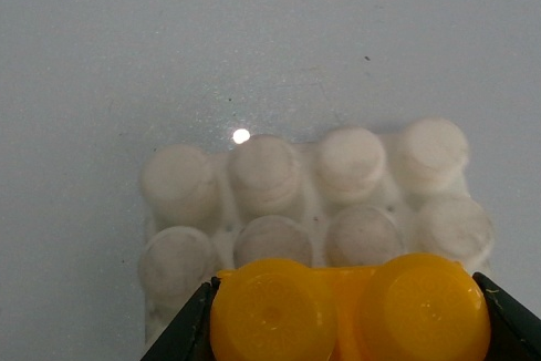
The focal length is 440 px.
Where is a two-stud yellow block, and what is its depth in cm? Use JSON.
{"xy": [397, 329], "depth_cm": 8.8}
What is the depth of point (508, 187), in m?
0.184
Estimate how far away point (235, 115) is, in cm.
19.9
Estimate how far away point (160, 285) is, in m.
0.143
